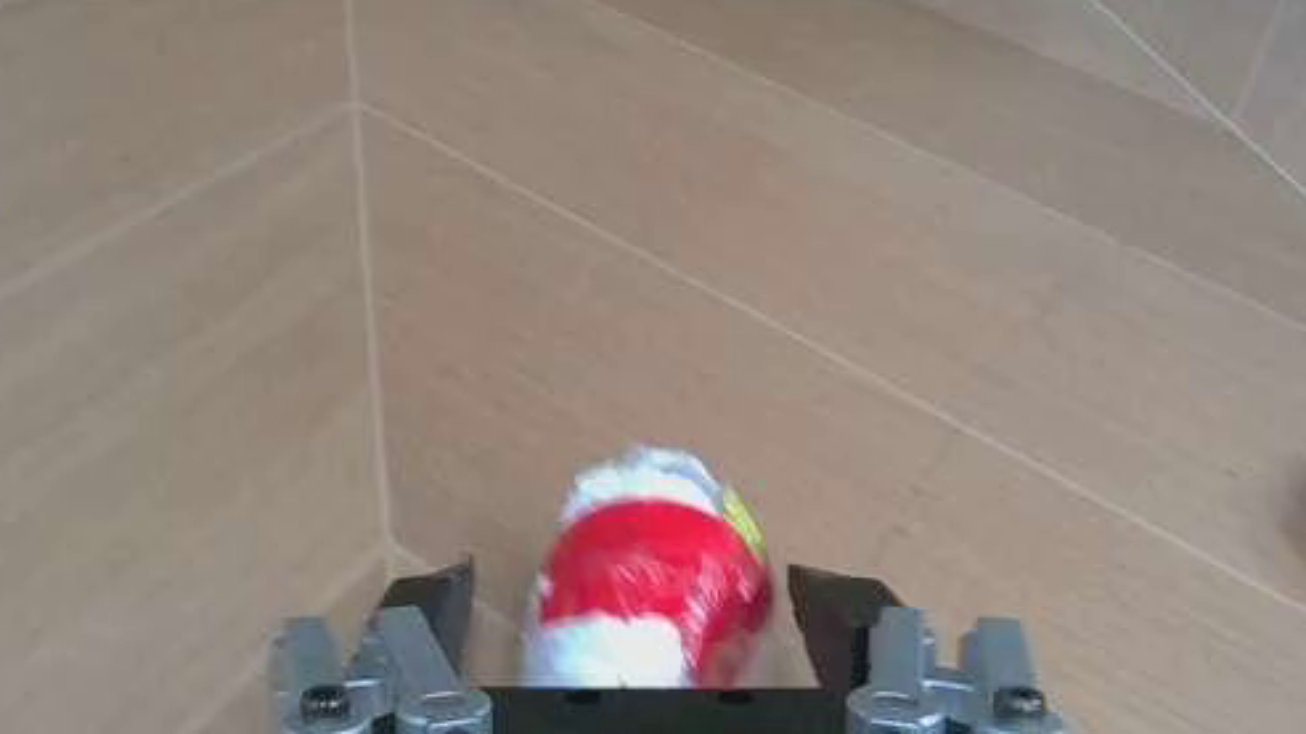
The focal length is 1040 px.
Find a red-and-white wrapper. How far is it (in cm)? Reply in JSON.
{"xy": [647, 571], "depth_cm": 19.5}
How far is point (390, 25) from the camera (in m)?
0.43
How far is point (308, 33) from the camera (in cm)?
41.1
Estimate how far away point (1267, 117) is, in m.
0.49
